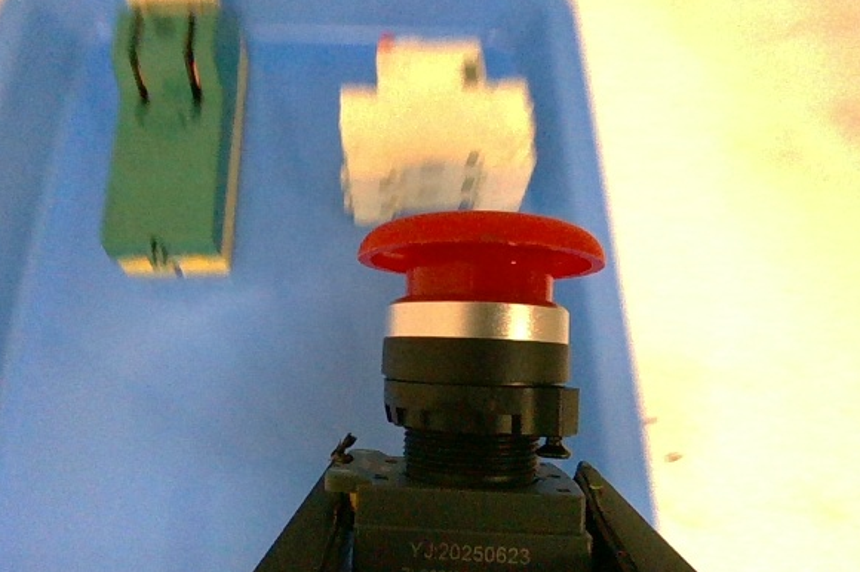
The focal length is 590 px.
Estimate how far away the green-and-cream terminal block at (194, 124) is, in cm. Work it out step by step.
Real span ≈ 5.2 cm
Opposite edges: (115, 119), (243, 128)
Span in pixels = √((243 − 115)² + (128 − 119)²) = 128 px
Depth = focal length × real span / span in pixels = 590 × 5.2 / 128 = 24.0 cm
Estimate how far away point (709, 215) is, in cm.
27.8
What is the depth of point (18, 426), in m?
0.225
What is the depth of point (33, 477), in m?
0.218
